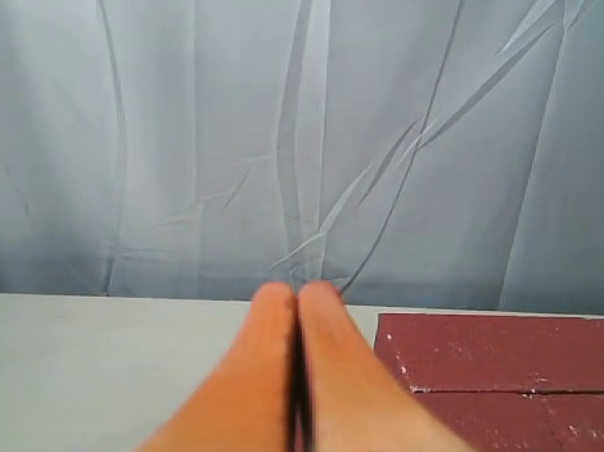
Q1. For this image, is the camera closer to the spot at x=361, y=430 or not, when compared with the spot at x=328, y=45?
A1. yes

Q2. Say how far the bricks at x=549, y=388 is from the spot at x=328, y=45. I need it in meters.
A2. It comes to 0.410 metres.

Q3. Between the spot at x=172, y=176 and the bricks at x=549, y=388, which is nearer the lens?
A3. It's the bricks at x=549, y=388.

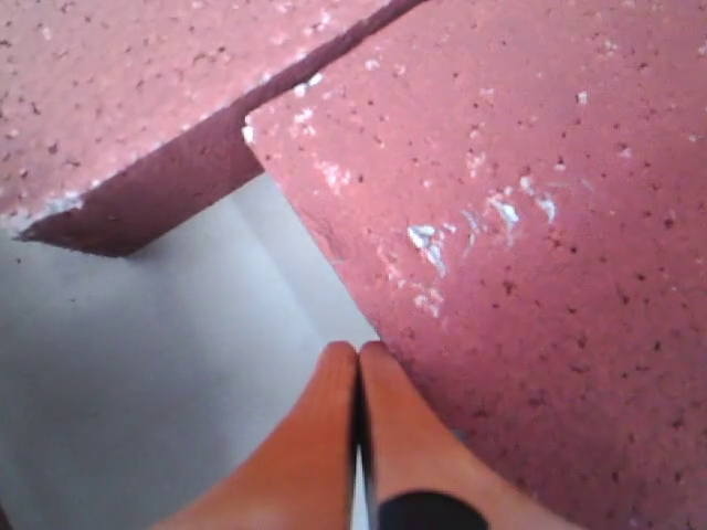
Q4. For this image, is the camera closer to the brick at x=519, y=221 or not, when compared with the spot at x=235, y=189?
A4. yes

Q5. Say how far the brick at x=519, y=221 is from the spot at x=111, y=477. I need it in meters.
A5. It comes to 0.131 metres.

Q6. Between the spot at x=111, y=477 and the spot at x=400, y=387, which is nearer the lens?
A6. It's the spot at x=400, y=387.

